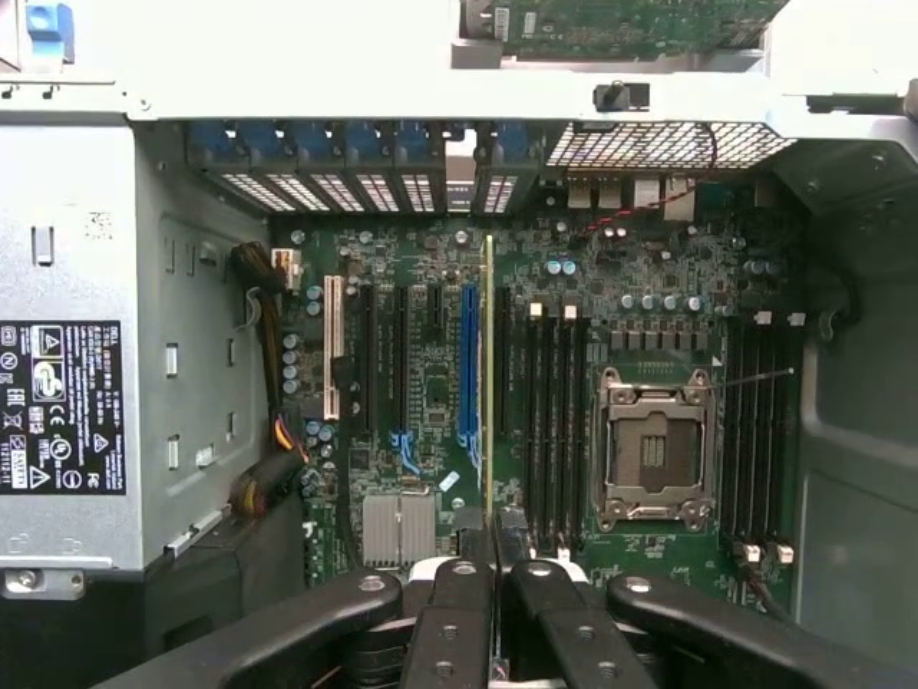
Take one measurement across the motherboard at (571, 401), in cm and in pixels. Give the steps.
Physical size ~ 31.4 cm
Edge pixels: (286, 415), (796, 391)
Size in the image = sqrt((796 - 286)**2 + (415 - 391)**2) = 511 px
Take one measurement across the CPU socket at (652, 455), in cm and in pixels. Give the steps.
Physical size ~ 8.2 cm
Edge pixels: (652, 518), (654, 386)
Size in the image = sqrt((654 - 652)**2 + (518 - 386)**2) = 132 px
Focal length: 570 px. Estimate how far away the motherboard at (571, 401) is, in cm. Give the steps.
Distance from the camera = focal length * physical size / size in the image = 570 * 31.4 / 511 = 35.0 cm
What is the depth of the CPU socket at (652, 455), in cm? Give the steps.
Distance from the camera = focal length * physical size / size in the image = 570 * 8.2 / 132 = 35.4 cm
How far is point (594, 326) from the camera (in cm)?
34.8
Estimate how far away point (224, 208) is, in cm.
28.0
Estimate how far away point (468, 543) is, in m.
0.135
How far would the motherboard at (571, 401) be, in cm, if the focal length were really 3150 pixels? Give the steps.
Distance from the camera = focal length * physical size / size in the image = 3150 * 31.4 / 511 = 193.6 cm
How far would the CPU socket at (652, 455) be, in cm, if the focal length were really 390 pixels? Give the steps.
Distance from the camera = focal length * physical size / size in the image = 390 * 8.2 / 132 = 24.2 cm
